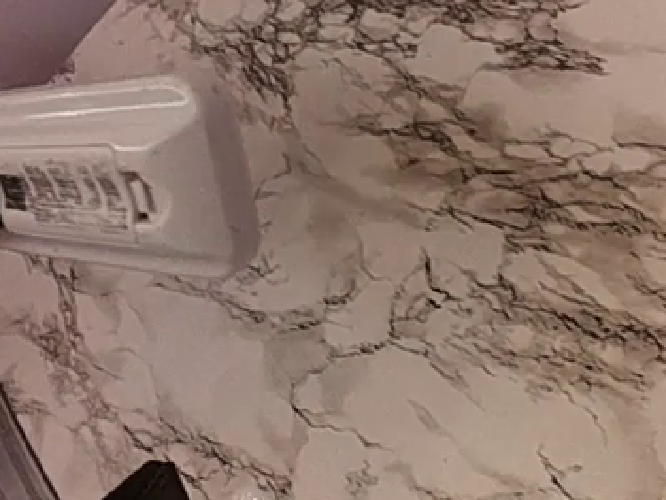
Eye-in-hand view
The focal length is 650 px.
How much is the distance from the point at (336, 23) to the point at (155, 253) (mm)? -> 331 mm
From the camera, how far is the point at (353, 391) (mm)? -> 305 mm
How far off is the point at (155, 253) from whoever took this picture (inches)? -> 5.9 in
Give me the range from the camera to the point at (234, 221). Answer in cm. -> 14.2 cm
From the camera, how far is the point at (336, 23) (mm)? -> 436 mm
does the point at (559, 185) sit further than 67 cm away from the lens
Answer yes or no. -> no
